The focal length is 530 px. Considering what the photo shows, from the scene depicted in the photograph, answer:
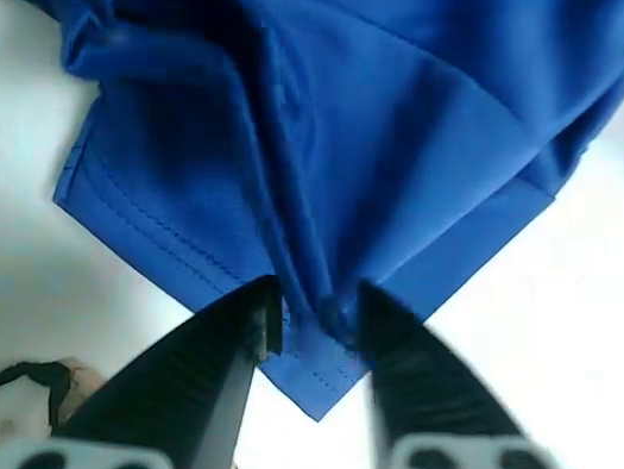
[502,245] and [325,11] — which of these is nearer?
[325,11]

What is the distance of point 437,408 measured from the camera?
0.291 feet

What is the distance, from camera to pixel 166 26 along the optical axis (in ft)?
0.451

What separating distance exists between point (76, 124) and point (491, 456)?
0.430 ft

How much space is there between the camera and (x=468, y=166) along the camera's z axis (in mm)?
153

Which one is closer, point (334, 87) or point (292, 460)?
point (334, 87)

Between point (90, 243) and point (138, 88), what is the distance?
0.159ft

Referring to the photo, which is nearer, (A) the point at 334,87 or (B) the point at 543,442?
(A) the point at 334,87

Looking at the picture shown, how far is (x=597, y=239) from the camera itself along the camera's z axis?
0.569 feet

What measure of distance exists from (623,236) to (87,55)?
0.169 metres

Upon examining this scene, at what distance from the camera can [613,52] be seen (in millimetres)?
145

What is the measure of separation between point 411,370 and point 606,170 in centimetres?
10.9

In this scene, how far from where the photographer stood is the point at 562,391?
19.1 centimetres

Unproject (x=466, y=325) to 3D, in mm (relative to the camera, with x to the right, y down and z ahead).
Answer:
(51, 30, 180)

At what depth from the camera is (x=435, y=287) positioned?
17.3cm

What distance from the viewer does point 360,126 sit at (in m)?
0.155

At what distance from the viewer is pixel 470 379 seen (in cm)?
9.7

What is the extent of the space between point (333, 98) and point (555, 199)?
77 millimetres

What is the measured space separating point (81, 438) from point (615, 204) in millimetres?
163

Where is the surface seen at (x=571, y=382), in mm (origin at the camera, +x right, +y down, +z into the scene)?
(91, 52, 190)

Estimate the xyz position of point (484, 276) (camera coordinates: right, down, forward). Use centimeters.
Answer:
(5.6, 1.4, 17.4)
